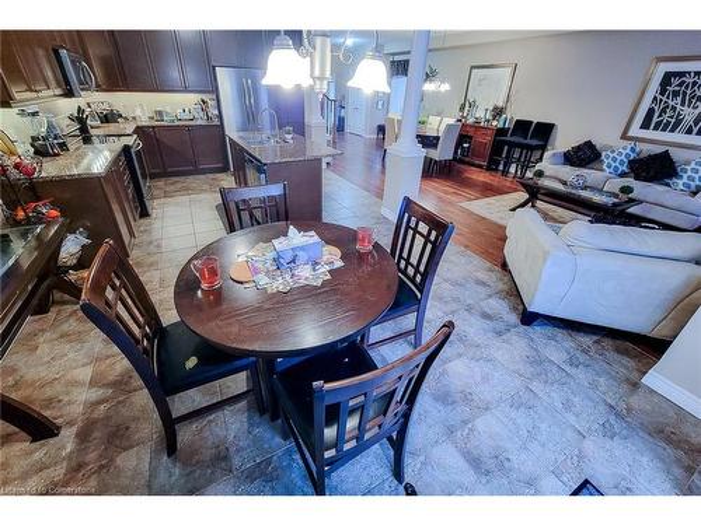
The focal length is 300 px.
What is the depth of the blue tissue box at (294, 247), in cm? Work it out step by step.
Edge pixels: (272, 244), (323, 244)
True span: about 23.7 cm
Apparent span = 323 - 272 = 51 px
Depth = focal length * true span / apparent span = 300 * 23.7 / 51 = 139.4 cm
